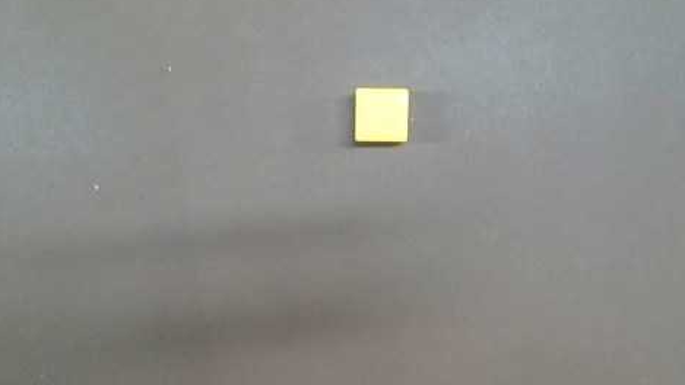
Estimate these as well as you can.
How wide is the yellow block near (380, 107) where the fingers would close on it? Just about 5.0 cm.
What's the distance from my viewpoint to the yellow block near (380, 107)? 54.1 cm from the camera.
